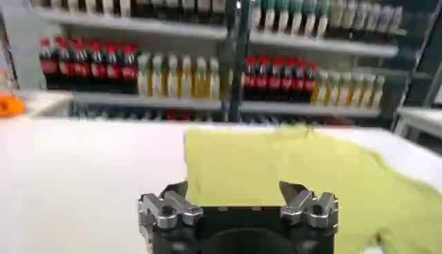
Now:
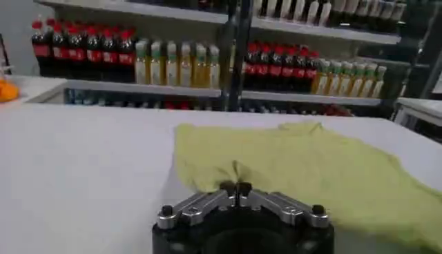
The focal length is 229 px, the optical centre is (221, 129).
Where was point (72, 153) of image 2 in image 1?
[73, 165]
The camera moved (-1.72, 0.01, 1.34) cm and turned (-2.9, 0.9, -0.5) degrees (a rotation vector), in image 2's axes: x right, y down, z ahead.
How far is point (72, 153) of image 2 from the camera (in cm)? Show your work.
Same point in image 1: (73, 165)
Lens distortion: small
With the camera's turn undone = (73, 165) rotated by (2.9, -0.9, 0.5) degrees = (69, 152)
Disparity in x = 69 - 72 = -3 px, too small to triangulate
Estimated depth ≈ 42.7 cm
